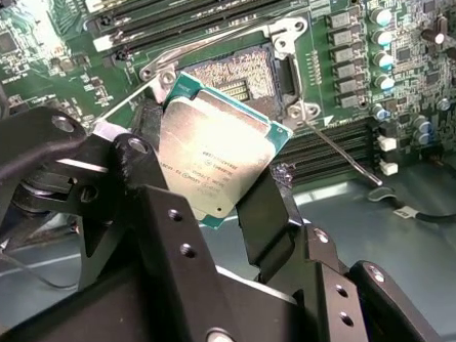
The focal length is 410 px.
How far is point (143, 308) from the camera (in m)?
0.07
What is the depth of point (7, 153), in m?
0.09
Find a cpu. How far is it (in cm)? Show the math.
Pixel: (214, 160)
Opposite edges: (161, 127), (255, 180)
Apparent span = √((255 − 161)² + (180 − 127)²) = 108 px
Actual span ≈ 4.0 cm
Depth = focal length × actual span ÷ apparent span = 410 × 4.0 ÷ 108 = 15.2 cm
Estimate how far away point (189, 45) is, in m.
0.24
